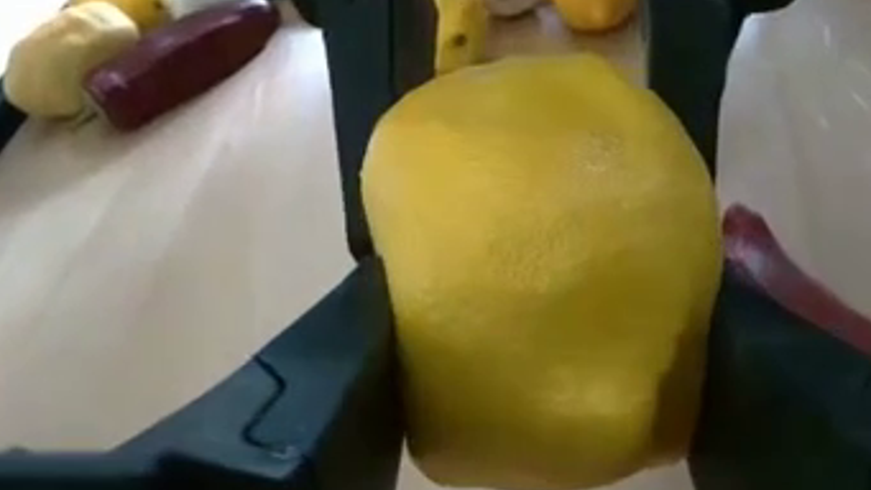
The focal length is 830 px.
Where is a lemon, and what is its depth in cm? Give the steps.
Pixel: (535, 177)
Edge pixels: (514, 60), (593, 487)
Size in pixels = √((593 - 514)² + (487 - 60)²) = 434 px
Real size ≈ 4.9 cm
Distance from the camera = focal length · real size / size in pixels = 830 · 4.9 / 434 = 9.4 cm
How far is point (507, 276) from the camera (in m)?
0.08
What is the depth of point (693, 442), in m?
0.09
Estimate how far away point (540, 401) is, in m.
0.08
